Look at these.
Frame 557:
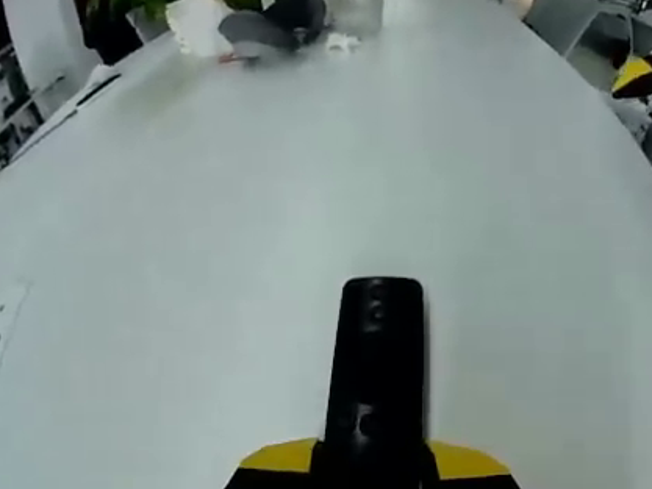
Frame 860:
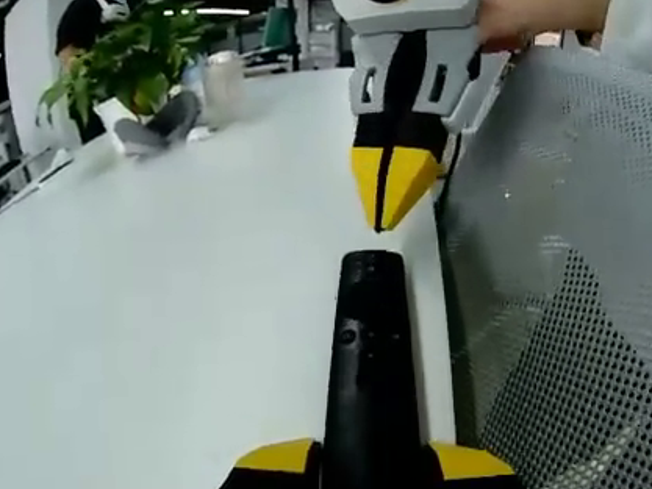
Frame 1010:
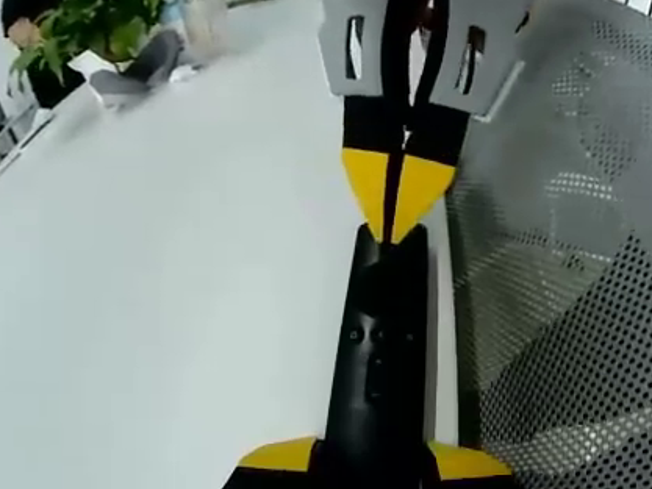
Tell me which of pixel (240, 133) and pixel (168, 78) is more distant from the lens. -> pixel (168, 78)
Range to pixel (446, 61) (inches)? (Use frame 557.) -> 13.9
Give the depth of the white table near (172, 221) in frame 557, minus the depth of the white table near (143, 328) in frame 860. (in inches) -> 1.1
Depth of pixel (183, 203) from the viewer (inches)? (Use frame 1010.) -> 9.2
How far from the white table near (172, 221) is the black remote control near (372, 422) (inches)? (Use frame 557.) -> 7.4
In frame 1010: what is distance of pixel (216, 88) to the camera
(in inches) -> 15.3
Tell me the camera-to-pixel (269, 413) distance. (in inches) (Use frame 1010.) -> 5.1
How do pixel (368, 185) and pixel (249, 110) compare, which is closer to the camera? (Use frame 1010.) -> pixel (368, 185)
